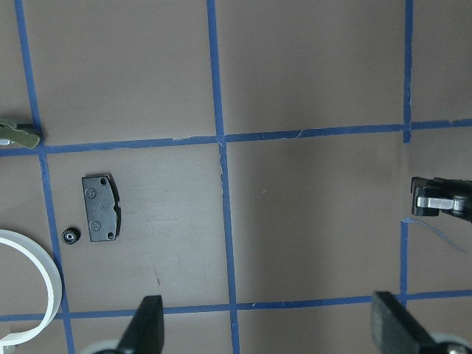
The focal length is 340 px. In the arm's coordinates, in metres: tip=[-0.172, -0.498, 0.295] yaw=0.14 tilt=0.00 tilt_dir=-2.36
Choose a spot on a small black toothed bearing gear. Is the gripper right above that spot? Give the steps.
Small black toothed bearing gear: pixel (71, 235)
Spot straight below the gripper: (249, 195)
Offset right in the image ≈ -0.245 m
Offset up in the image ≈ -0.049 m
Image right, in the arm's axes = (cos(yaw), sin(yaw)) = (cos(0.14), sin(0.14)) = (0.990, 0.140)
Image up, in the arm's axes = (-sin(yaw), cos(yaw)) = (-0.140, 0.990)
Move = offset right * image right + offset up * image up = -0.245 * (0.990, 0.140) + (-0.049) * (-0.140, 0.990) = (-0.236, -0.083) m
Goal = tip + move = (-0.172, -0.498) + (-0.236, -0.083) = (-0.408, -0.581) m
Length of the move = sqrt((-0.236)^2 + (-0.083)^2) = 0.250 m
Lined up (within 0.02 m)? 0.250 >= 0.02, so no
